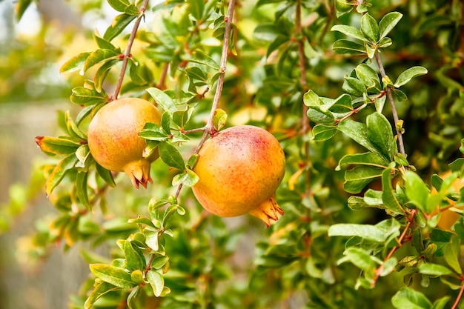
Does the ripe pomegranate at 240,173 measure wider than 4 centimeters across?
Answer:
Yep
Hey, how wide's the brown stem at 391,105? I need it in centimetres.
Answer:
About 0.4 centimeters
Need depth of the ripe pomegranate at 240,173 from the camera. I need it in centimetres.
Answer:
About 57.7 centimeters
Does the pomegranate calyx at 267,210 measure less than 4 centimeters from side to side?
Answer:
Yep
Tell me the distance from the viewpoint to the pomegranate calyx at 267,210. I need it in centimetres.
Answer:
About 61.1 centimeters
